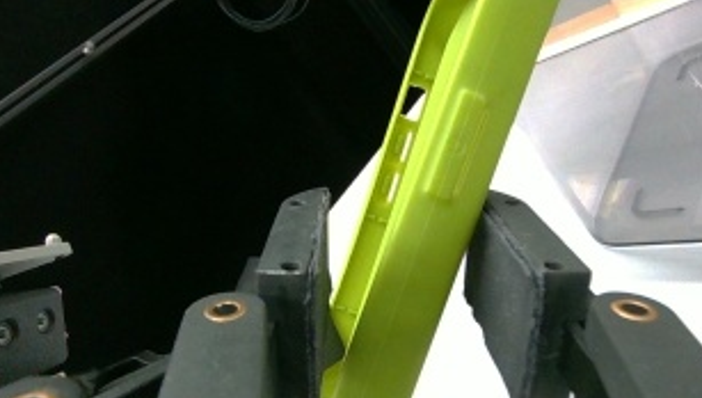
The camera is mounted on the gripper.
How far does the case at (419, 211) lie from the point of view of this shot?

approx. 9.1 centimeters

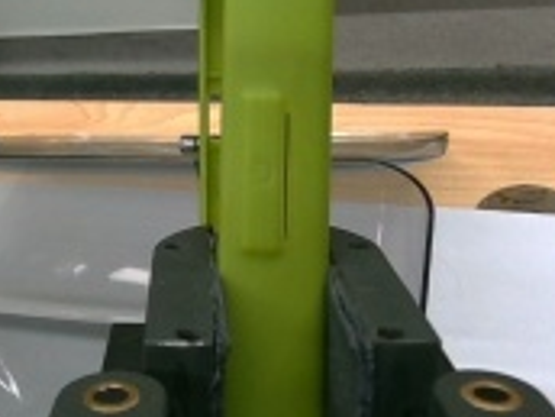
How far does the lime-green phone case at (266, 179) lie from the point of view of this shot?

approx. 8.9 centimeters

